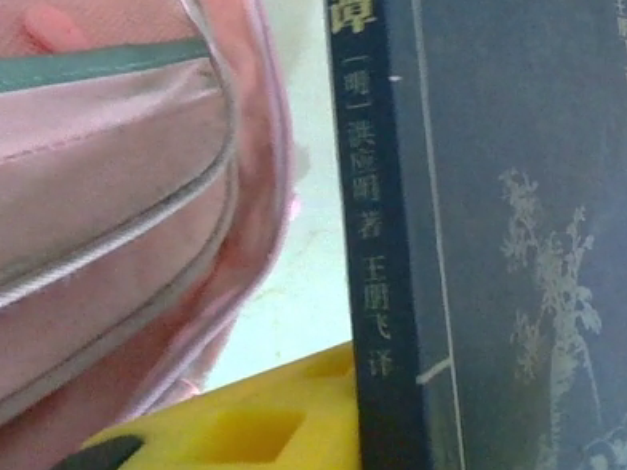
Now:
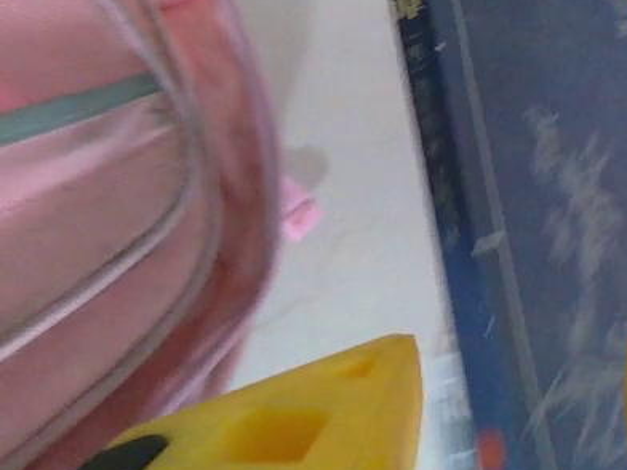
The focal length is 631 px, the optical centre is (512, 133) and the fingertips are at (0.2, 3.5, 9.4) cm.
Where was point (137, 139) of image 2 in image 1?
[187, 95]
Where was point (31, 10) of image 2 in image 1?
out of view
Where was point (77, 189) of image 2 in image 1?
[134, 132]
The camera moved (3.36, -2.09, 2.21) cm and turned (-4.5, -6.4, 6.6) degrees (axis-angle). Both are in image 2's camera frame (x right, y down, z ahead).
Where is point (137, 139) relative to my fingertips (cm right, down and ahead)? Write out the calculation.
Match in image 1: (187, 95)
Lens distortion: small
Without the rotation = (187, 95) rotated by (4.5, 6.4, -6.6) degrees = (265, 80)
Shift in x = 265 − 137 = 128 px
Pixels from centre = 265 − 512 = -247 px
Depth = (focal length × move right − pixels from centre × move ahead) / shift = (631 × 3.36 − (-247) × 2.21) / 128 = (2120.16 − (-545.87)) / 128 = 2666.03 / 128 = 20.8 cm
Right of the camera ≈ -12.5 cm
Down from the camera ≈ 0.2 cm
From the fingertips = (right, down, depth) − fingertips = (-12.5, 0.2, 20.8) − (0.2, 3.5, 9.4) = (-12.7, -3.3, 11.4) cm
Between the fingers? no
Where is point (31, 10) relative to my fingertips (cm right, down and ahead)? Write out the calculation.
Match in image 1: out of view, so can't triangulate
Depth by eye ≈ 20.5 cm
Right of the camera ≈ -15.9 cm
Down from the camera ≈ -4.1 cm
From the fingertips = (right, down, depth) − fingertips = (-15.9, -4.1, 20.5) − (0.2, 3.5, 9.4) = (-16.1, -7.6, 11.1) cm
Between the fingers? no
